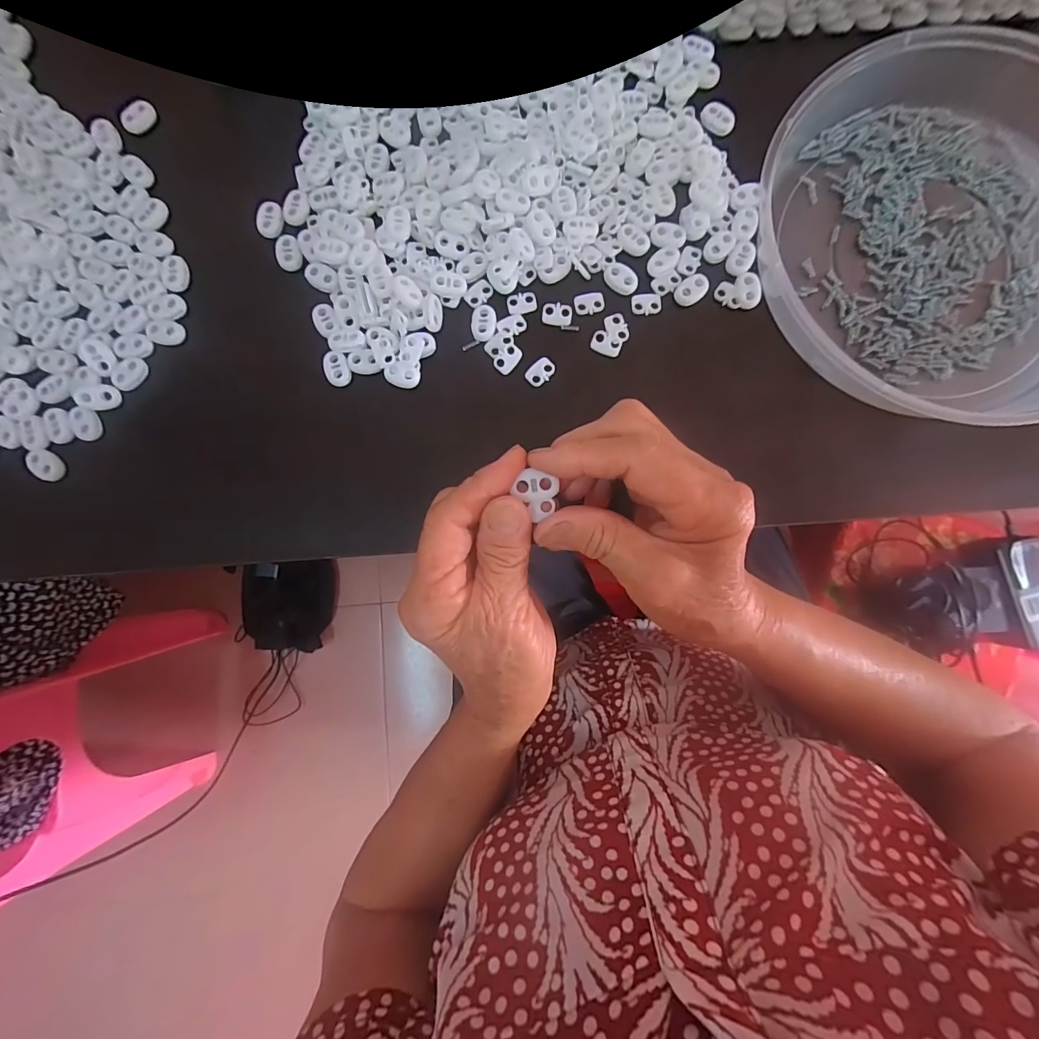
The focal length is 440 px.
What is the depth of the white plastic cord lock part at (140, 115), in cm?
28.9
